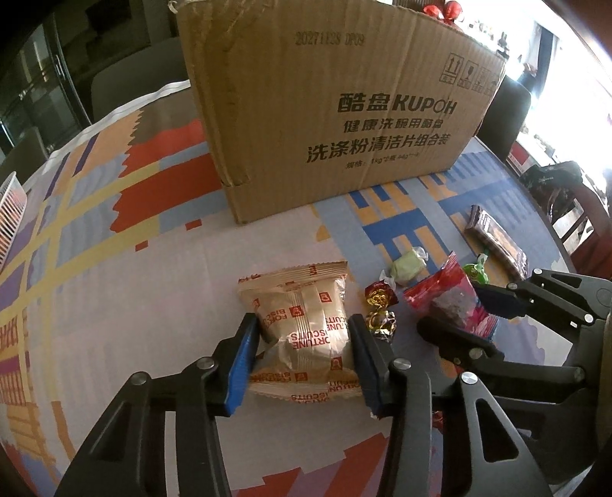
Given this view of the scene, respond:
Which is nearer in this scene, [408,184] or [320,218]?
[320,218]

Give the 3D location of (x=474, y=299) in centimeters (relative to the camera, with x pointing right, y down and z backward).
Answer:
(10.3, 2.4, -11.3)

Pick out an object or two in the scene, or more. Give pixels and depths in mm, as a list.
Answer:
- tablecloth (115, 268): 149 mm
- beige biscuit packet (306, 329): 101 mm

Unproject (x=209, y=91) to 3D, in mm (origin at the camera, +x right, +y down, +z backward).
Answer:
(-38, -68, -71)

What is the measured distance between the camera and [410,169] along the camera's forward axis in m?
0.182

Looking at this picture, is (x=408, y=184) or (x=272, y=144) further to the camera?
(x=408, y=184)

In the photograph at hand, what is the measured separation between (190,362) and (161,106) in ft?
1.302

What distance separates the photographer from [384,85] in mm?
95

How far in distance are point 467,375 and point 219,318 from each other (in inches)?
5.32

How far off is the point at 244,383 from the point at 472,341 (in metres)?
0.108

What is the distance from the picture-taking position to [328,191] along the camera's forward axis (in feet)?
0.558

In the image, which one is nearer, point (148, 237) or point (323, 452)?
point (323, 452)

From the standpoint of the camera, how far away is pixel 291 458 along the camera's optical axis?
3.94 inches

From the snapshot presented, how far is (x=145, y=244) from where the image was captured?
0.160 meters

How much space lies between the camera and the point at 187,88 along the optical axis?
0.315 metres

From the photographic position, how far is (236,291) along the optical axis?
0.146m

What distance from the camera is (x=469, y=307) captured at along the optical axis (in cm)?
11.2

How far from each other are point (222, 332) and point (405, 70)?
186 millimetres
